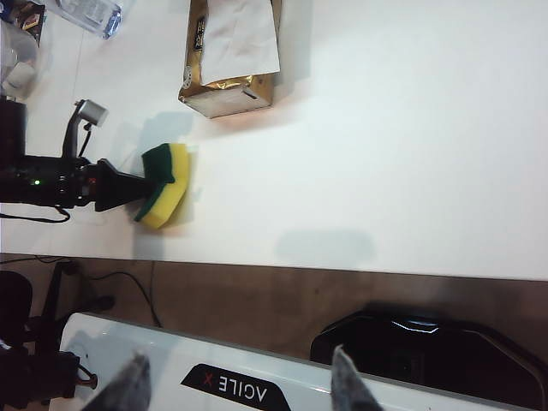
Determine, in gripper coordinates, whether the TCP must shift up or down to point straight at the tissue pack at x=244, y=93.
You'd move down.
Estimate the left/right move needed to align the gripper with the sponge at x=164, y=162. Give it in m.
My estimate is 0.144 m to the left.
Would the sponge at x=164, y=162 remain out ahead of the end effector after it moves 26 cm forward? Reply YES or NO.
YES
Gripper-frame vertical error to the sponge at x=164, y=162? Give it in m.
You'd move 0.131 m down.
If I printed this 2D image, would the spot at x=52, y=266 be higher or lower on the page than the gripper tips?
The spot at x=52, y=266 is higher in the 2D image.
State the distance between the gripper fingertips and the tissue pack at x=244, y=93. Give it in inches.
I estimate 13.8 in.
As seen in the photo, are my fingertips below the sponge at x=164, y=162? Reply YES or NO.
YES.
